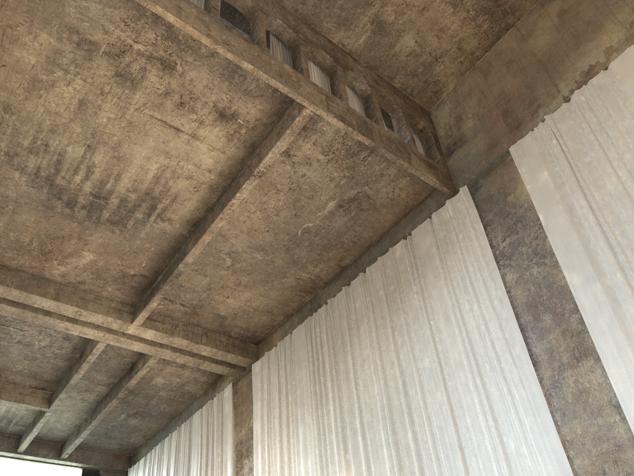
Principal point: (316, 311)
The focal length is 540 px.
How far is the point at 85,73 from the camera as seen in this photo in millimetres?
8658

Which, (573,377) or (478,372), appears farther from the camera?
(478,372)

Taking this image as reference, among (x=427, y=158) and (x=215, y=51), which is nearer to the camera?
(x=215, y=51)

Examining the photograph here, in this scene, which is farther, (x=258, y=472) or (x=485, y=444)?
(x=258, y=472)

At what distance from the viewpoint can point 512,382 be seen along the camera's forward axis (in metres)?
8.19

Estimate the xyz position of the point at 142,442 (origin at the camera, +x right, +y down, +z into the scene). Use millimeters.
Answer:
(-6468, 4841, 20194)

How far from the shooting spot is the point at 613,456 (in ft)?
22.5

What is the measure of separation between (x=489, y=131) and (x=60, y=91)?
7.69m

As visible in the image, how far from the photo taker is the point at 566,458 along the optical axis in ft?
23.6

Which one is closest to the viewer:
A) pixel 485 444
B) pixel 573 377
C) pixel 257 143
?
pixel 573 377

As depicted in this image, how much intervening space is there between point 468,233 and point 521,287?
5.35 ft

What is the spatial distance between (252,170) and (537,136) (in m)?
5.00

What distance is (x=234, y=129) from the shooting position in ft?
31.9

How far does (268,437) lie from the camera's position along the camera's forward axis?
13.2 meters

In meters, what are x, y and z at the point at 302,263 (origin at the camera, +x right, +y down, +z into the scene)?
(-0.34, -1.14, 12.79)

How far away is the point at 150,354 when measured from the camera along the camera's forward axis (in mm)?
14413

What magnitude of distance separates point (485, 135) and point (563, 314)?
431 cm

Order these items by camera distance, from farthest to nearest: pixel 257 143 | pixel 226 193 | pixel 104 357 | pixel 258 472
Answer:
pixel 104 357, pixel 258 472, pixel 226 193, pixel 257 143

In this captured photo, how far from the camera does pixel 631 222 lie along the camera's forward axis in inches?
292

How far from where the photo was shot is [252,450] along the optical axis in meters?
13.9

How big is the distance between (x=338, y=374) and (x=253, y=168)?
468 centimetres

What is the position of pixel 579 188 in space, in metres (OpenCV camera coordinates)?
(3.98, -1.87, 8.23)

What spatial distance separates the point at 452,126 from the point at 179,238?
248 inches
